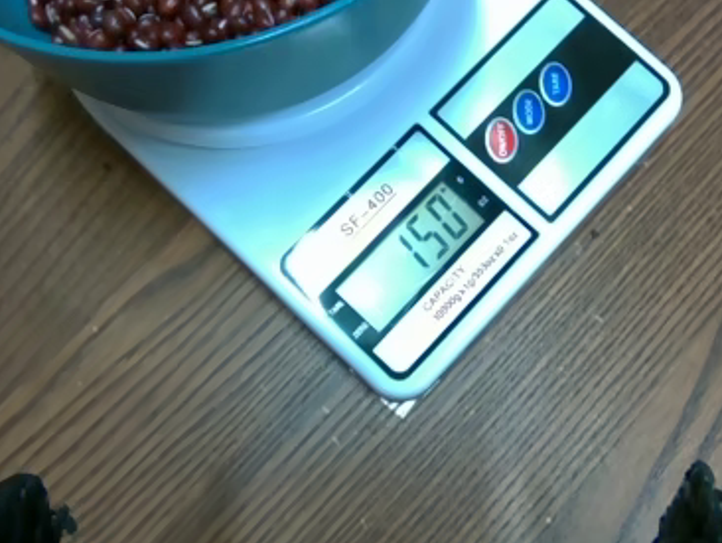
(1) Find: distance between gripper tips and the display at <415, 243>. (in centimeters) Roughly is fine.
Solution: About 13 cm.
